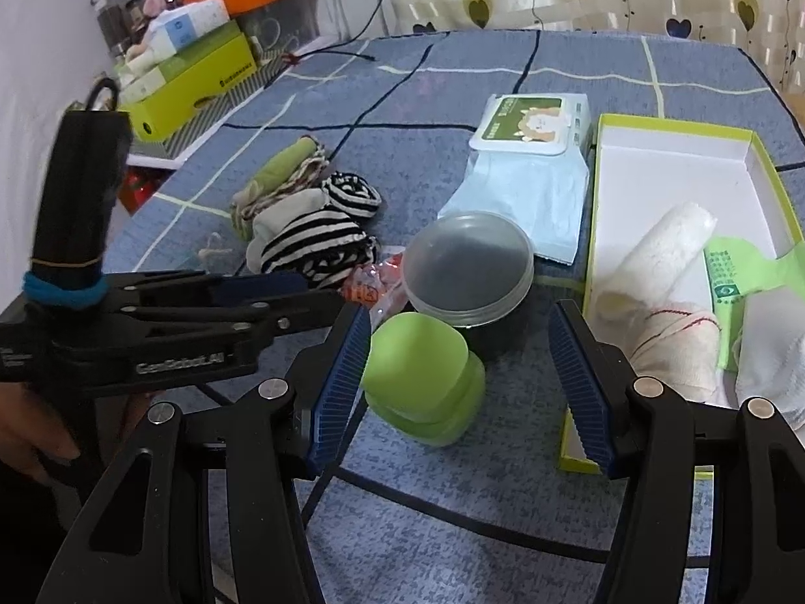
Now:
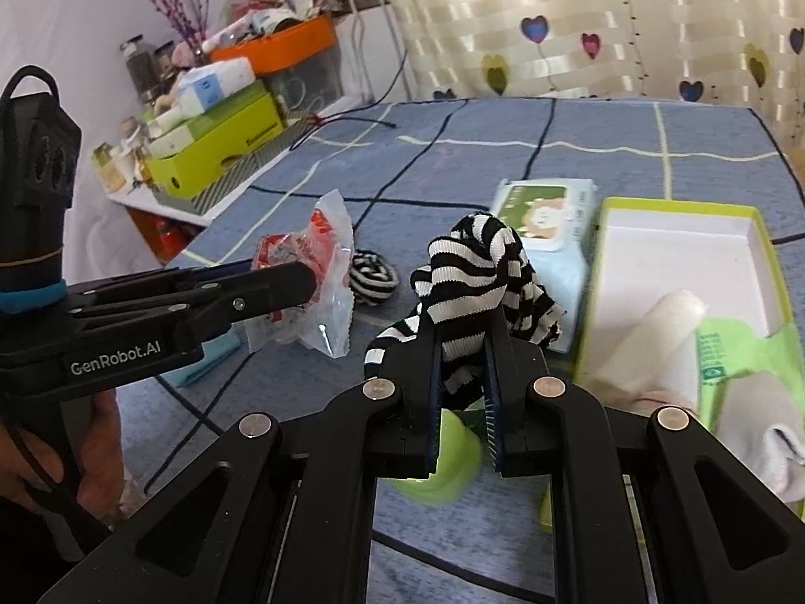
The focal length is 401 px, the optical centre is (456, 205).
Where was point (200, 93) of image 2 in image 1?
[173, 34]
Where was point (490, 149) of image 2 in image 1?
[474, 76]
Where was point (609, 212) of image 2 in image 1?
[605, 130]
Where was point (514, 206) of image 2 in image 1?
[507, 114]
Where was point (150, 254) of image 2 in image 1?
[124, 212]
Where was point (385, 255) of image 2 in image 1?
[366, 177]
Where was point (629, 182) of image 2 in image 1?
[620, 106]
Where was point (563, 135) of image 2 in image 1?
[549, 62]
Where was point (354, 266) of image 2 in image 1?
[334, 185]
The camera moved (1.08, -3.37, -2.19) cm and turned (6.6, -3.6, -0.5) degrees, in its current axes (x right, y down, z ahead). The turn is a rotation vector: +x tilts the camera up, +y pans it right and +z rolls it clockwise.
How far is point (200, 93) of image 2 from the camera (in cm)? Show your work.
Same point in image 1: (173, 34)
Lens distortion: too large to triangulate
Estimated depth ≈ 58.8 cm
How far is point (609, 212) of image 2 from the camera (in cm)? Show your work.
Same point in image 1: (605, 130)
Lens distortion: too large to triangulate
Estimated depth ≈ 35.3 cm
